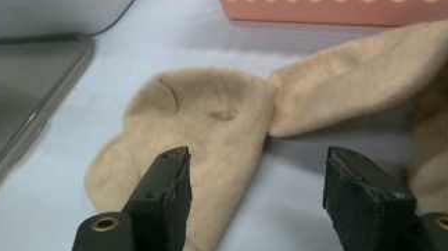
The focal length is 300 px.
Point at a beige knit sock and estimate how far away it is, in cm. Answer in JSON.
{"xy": [200, 108], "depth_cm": 15.4}
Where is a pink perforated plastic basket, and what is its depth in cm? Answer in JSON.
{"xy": [365, 6], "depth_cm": 16.9}
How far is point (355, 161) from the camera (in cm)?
8.6
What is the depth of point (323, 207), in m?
0.124
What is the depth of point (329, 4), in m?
0.178
